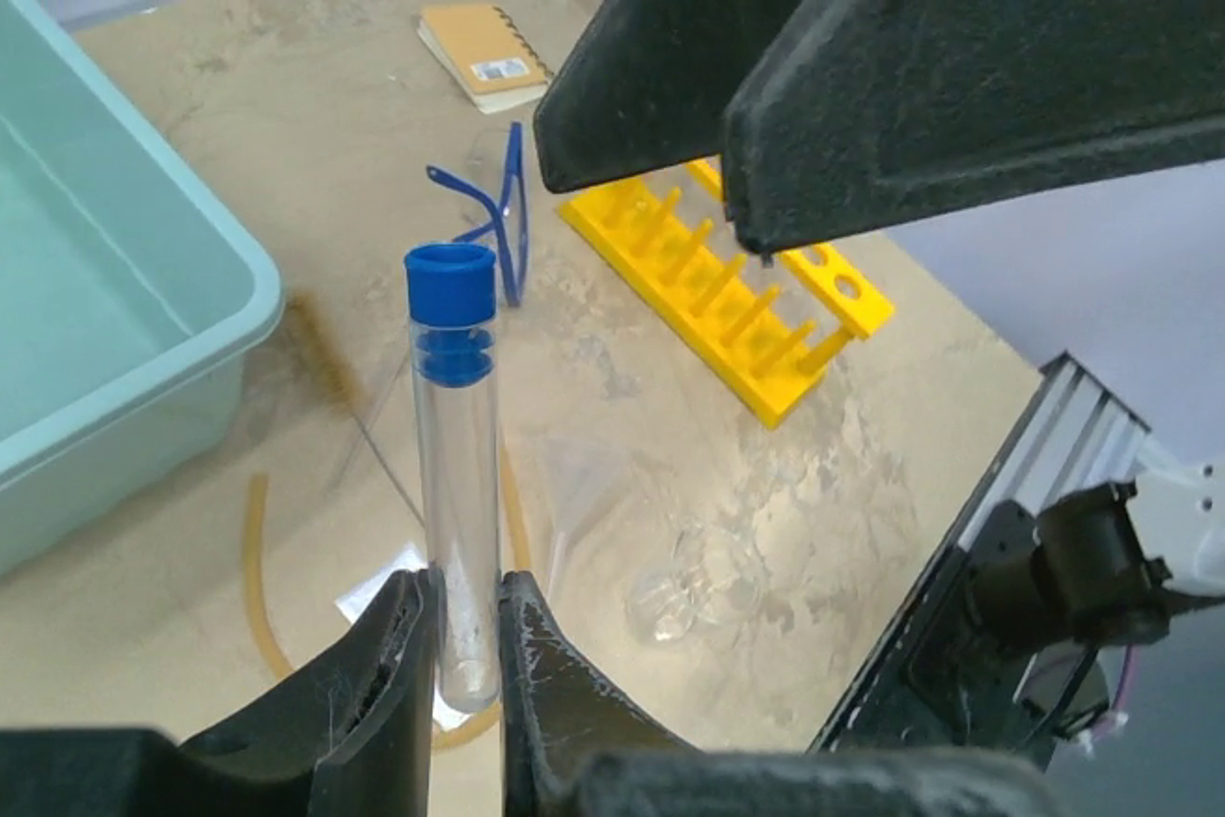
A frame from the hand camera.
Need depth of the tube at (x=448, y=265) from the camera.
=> 109 millimeters
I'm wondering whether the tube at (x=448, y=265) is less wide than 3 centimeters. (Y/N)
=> Y
